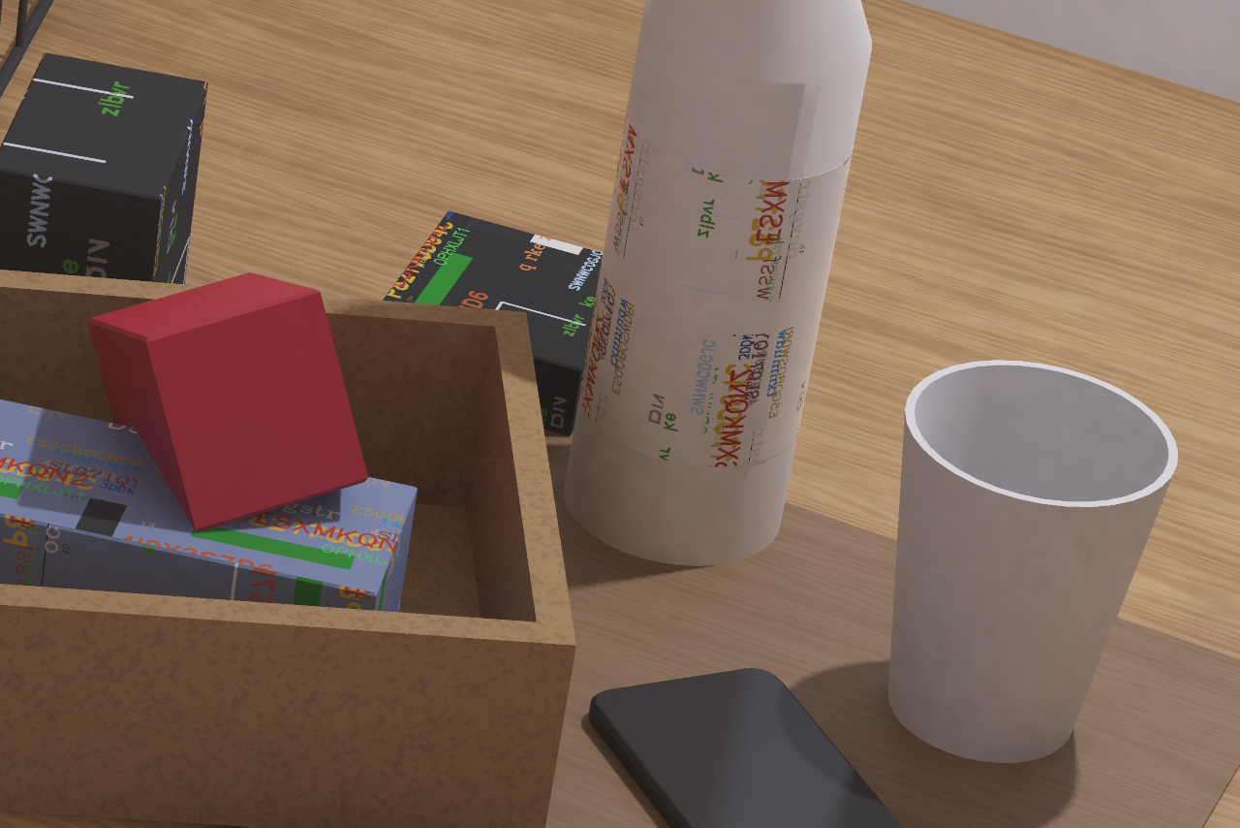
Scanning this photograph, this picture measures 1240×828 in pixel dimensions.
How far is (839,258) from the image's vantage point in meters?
1.928

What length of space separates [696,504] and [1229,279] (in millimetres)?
337

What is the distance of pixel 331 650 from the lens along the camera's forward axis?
152.5 centimetres

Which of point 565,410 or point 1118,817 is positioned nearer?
point 1118,817

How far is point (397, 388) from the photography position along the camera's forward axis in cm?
170.0

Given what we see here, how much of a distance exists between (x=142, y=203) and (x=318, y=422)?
0.170 metres

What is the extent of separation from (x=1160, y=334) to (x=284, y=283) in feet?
1.442

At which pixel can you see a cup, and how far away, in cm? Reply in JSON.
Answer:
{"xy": [1011, 560], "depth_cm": 159.5}

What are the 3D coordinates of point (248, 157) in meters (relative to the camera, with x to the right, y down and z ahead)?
(-0.141, -0.098, 1.928)

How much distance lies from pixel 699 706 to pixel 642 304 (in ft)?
0.457

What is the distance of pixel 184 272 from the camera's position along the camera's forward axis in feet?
5.985

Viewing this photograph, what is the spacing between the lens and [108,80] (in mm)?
1778

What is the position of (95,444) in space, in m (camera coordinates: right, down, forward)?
(-0.166, 0.010, 1.602)

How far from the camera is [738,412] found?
1.693 metres

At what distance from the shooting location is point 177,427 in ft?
5.122

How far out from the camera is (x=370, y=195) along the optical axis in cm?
191.6

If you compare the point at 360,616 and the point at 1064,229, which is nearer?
the point at 360,616

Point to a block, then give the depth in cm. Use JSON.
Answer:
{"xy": [232, 396], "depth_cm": 156.6}

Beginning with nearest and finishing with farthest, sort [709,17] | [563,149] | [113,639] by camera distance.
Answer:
[113,639], [709,17], [563,149]
